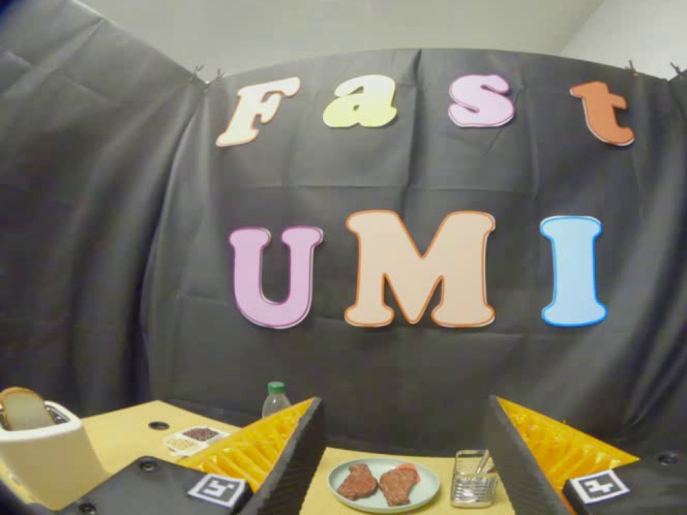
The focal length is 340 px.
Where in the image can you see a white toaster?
[40, 456]

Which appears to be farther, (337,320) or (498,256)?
(337,320)

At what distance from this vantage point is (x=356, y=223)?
0.857 metres

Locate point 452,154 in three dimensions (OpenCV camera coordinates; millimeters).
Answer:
(274, -315, 820)

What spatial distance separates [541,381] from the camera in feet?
2.159

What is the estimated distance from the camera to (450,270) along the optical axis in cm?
76.9

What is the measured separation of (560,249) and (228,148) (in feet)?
3.492

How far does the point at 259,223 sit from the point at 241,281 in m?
0.192

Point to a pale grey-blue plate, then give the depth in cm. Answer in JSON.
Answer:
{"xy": [340, 494], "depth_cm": 44.0}

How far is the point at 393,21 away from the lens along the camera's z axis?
1547 mm

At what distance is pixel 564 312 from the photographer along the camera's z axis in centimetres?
66.4

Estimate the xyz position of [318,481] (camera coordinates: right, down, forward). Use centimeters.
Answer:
(-7.5, 47.4, 50.4)

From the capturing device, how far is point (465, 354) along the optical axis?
72.6 centimetres

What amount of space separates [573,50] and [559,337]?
1.977 m

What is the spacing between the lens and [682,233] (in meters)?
0.565

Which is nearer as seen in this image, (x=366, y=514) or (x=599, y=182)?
(x=366, y=514)

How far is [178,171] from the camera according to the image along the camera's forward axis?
109.8 cm

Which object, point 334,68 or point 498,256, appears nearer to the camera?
point 498,256

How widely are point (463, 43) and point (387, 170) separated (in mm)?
1537
